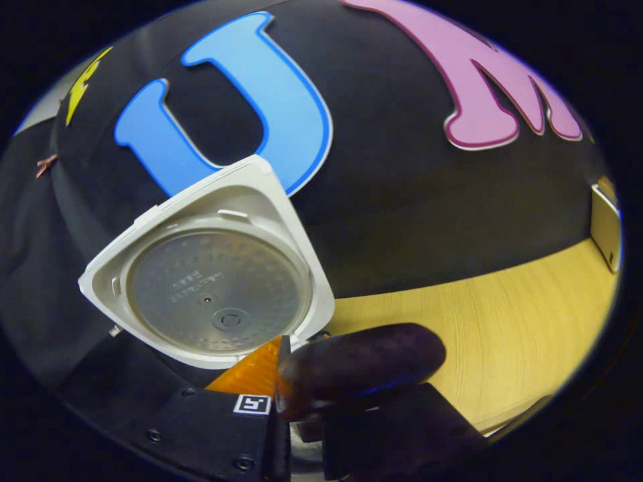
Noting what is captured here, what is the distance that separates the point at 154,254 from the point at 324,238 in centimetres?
21.8

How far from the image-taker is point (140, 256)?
120 mm

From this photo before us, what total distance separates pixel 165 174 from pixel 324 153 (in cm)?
21.0

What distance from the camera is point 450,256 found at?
31.0cm

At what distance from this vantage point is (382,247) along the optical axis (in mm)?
306

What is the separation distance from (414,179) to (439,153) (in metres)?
0.048

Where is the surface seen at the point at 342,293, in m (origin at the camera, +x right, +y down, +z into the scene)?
(0.043, 0.116, 0.408)

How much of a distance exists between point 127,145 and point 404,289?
54.9 centimetres

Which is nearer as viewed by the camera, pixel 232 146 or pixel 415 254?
pixel 232 146

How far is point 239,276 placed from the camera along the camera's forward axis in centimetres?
16.3

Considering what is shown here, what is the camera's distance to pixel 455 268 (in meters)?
0.337

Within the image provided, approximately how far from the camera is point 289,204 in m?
0.145

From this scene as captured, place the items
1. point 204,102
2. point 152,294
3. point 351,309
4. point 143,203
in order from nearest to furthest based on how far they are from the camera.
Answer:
point 152,294 < point 204,102 < point 143,203 < point 351,309

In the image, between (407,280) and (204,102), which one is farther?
(407,280)

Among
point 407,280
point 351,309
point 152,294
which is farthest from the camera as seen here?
point 351,309

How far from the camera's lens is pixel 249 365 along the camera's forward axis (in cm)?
9.1

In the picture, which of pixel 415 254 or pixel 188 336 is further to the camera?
pixel 415 254

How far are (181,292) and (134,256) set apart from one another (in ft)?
0.175

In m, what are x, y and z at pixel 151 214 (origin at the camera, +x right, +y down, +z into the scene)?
(-0.118, -0.023, 0.114)

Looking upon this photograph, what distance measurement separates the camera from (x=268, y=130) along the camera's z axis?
7.58 inches

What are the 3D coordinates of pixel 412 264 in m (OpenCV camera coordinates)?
(0.151, 0.042, 0.332)

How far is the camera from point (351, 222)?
0.276 metres

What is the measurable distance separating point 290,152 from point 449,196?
19.9 centimetres
